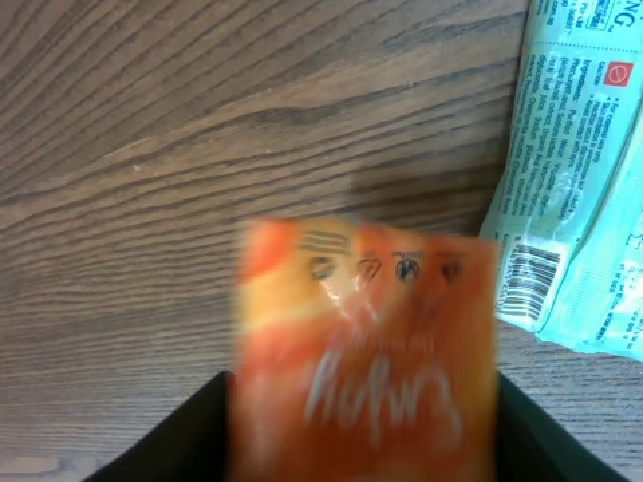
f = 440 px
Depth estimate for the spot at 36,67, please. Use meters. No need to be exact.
about 0.20m

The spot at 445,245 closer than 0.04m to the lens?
nope

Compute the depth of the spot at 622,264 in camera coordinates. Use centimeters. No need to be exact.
about 11cm

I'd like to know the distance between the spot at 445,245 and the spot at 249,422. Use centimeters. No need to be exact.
about 4cm

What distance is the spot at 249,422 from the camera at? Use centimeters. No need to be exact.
about 7cm

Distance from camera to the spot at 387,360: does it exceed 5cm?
yep

